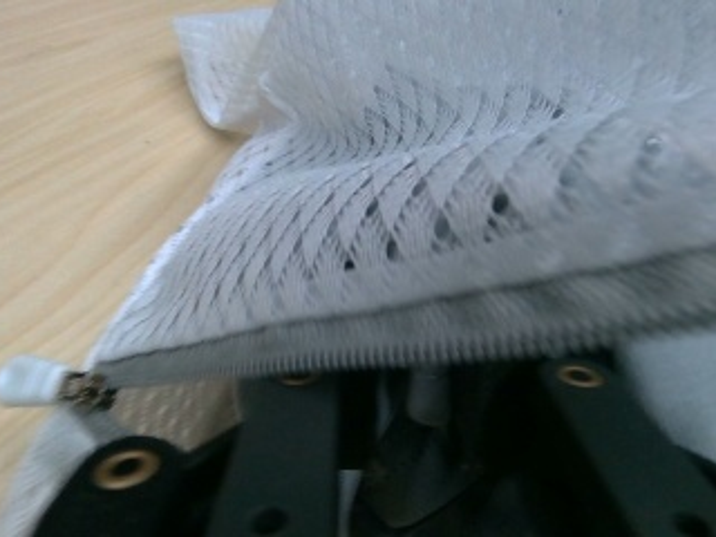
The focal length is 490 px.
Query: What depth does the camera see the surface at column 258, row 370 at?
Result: 7.4 cm
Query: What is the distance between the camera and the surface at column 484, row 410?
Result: 7.2 cm
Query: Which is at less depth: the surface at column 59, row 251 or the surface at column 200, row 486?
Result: the surface at column 200, row 486
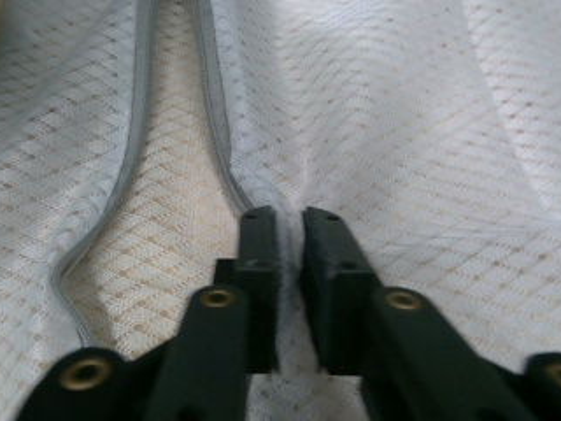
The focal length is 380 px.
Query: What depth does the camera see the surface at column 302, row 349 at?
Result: 8.9 cm
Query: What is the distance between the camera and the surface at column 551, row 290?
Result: 11.1 cm
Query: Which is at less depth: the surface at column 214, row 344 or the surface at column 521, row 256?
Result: the surface at column 214, row 344
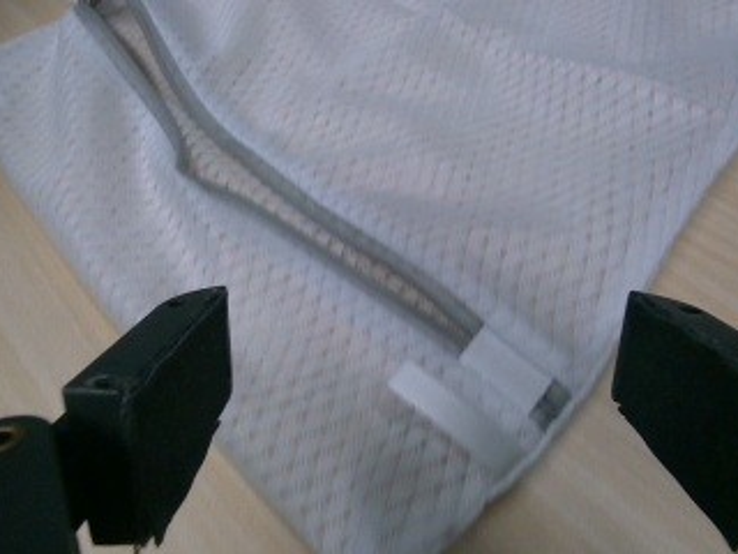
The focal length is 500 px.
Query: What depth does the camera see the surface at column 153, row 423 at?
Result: 6.7 cm
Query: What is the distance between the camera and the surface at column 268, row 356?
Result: 15.6 cm
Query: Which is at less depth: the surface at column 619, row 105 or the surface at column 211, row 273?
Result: the surface at column 211, row 273
